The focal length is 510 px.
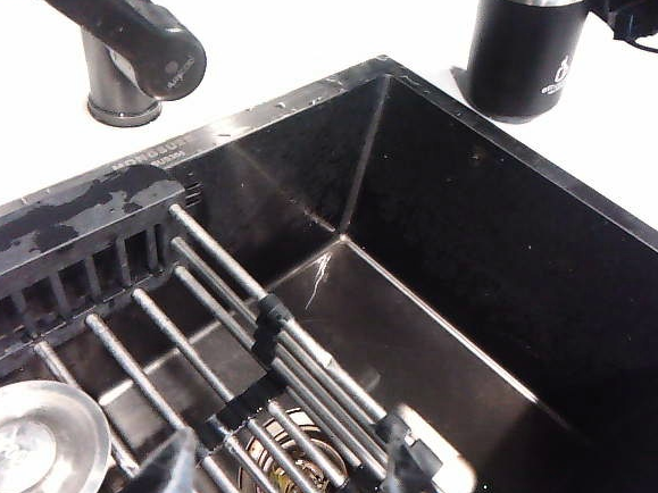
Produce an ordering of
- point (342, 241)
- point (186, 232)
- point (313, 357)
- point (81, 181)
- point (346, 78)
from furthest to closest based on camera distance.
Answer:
point (342, 241), point (346, 78), point (186, 232), point (81, 181), point (313, 357)

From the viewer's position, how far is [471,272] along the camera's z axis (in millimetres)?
494

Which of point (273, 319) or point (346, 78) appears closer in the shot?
point (273, 319)

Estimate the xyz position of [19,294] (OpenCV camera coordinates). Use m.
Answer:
(-0.164, 0.026, 0.280)

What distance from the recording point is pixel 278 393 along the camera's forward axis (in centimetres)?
32.3

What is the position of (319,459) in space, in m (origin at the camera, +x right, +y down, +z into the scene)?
(-0.005, 0.124, 0.302)

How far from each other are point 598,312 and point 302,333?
0.897 ft

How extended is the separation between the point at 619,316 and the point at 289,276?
0.309 metres

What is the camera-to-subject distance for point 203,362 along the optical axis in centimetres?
32.7

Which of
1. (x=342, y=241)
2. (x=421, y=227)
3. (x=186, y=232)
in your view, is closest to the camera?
(x=186, y=232)

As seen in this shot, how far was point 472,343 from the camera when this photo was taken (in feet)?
1.743

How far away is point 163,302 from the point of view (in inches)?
15.18

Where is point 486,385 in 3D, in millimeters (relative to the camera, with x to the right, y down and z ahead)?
(155, 137, 506)

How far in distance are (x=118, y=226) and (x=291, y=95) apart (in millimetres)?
181

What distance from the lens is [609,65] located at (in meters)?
0.560

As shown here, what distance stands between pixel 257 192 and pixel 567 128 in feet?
0.934

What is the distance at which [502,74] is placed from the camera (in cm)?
44.5

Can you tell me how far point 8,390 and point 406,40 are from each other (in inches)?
17.58

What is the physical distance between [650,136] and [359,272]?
312mm

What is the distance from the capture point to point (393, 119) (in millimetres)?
475

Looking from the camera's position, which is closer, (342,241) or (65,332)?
(65,332)

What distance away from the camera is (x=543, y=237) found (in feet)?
1.401

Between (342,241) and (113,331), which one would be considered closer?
(113,331)
